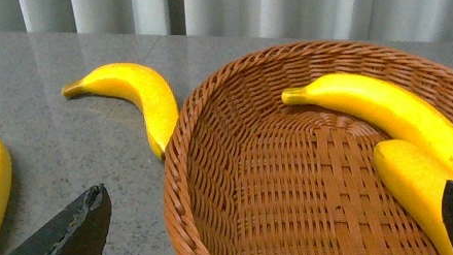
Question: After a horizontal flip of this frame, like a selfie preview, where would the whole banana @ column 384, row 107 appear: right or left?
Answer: left

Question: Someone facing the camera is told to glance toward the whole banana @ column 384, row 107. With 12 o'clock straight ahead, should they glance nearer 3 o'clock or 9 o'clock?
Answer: 9 o'clock

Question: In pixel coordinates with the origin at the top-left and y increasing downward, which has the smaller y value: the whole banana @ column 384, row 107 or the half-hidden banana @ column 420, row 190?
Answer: the whole banana

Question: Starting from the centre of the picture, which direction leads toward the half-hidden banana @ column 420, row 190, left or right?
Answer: right

